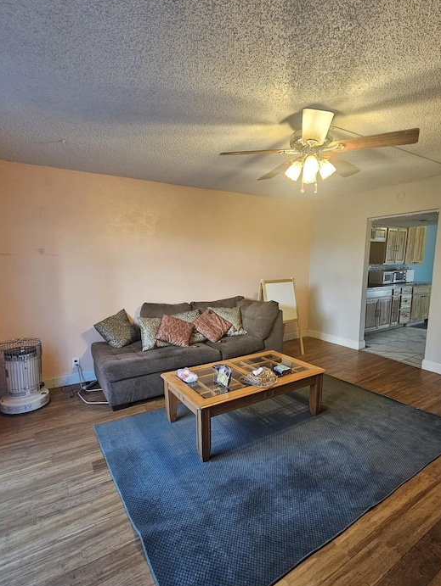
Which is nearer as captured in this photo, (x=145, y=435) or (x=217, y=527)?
(x=217, y=527)

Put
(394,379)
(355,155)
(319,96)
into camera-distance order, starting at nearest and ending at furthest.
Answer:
1. (319,96)
2. (355,155)
3. (394,379)

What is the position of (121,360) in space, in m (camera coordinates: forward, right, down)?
(2.90, -0.98, 0.69)

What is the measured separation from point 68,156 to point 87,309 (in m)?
1.67

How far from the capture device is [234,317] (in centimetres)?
404

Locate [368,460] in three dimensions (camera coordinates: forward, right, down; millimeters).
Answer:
(2032, 1079, 1233)

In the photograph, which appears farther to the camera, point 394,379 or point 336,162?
point 394,379

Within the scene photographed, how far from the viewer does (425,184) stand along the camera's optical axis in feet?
12.4

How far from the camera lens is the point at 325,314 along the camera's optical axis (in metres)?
5.23

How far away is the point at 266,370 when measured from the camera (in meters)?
2.54

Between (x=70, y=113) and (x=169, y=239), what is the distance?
200cm

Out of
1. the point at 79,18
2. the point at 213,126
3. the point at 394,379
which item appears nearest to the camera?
the point at 79,18

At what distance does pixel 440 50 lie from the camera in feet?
4.96

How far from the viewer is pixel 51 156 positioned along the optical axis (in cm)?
300

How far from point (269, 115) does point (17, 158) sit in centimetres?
252

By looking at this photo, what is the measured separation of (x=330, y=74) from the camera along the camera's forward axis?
5.60ft

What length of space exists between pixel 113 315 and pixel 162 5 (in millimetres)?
3029

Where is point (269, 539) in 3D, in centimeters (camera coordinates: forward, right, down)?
(145, 26, 129)

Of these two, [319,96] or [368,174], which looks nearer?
[319,96]

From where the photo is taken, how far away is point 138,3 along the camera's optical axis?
1292mm

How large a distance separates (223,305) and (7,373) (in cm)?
263

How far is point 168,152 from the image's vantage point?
2.88 m

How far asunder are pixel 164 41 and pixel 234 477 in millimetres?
2523
